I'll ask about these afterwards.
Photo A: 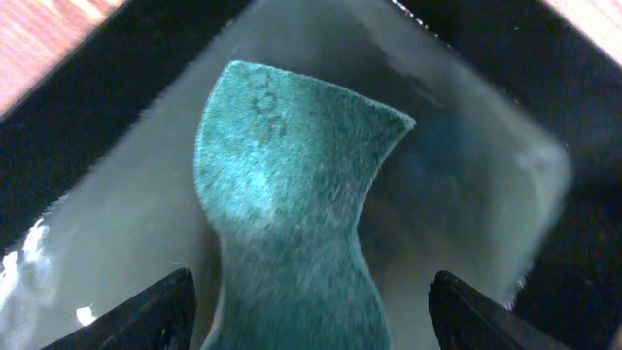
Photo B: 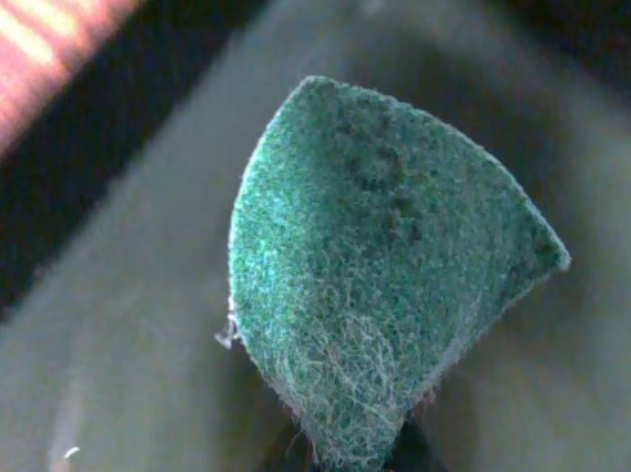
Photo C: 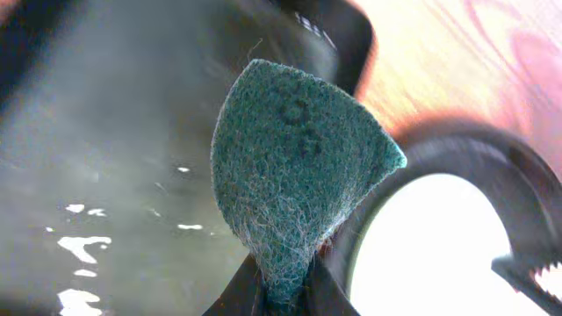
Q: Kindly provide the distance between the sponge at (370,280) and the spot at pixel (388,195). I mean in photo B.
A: 15 mm
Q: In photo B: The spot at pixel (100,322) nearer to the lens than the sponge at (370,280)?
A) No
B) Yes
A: A) No
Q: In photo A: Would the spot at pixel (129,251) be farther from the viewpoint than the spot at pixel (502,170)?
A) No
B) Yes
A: A) No
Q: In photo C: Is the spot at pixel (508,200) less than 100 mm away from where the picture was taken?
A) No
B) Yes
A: A) No
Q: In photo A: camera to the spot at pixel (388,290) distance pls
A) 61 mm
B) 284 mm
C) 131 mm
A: C) 131 mm
